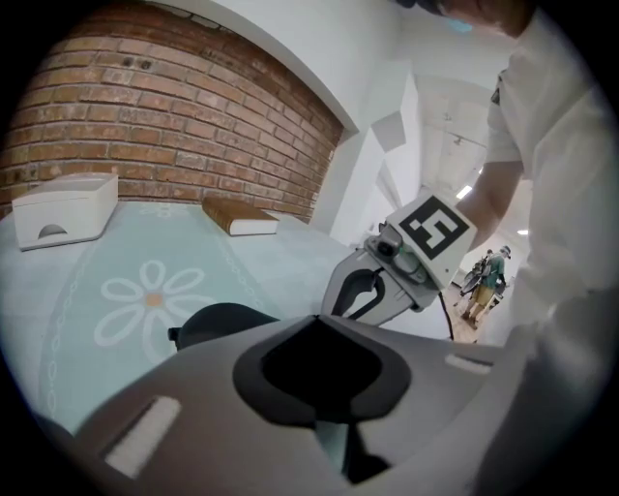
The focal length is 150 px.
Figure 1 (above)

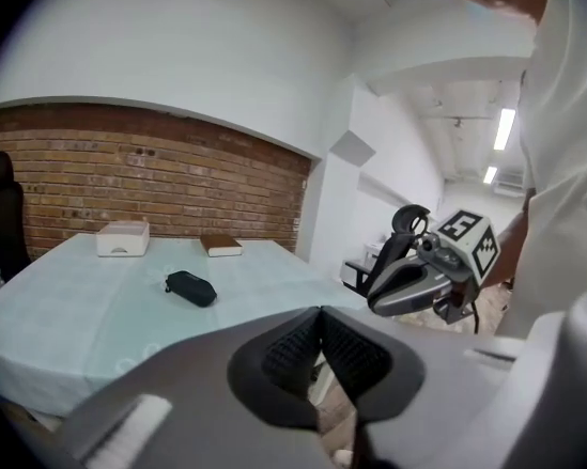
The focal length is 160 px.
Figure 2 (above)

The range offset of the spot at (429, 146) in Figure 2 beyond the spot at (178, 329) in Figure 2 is 2038 millimeters.
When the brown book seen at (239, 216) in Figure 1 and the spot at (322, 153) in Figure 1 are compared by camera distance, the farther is the spot at (322, 153) in Figure 1.
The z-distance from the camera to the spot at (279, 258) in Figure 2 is 802 millimeters.
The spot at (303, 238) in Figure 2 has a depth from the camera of 1225 millimeters.
